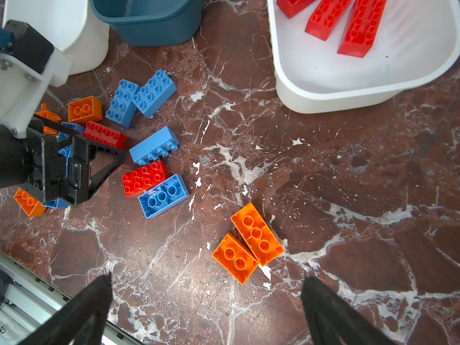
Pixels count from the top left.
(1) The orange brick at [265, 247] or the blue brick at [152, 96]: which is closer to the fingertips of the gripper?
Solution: The orange brick.
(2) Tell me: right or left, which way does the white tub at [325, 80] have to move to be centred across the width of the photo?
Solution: Left.
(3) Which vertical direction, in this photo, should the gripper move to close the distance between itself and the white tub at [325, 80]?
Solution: Up.
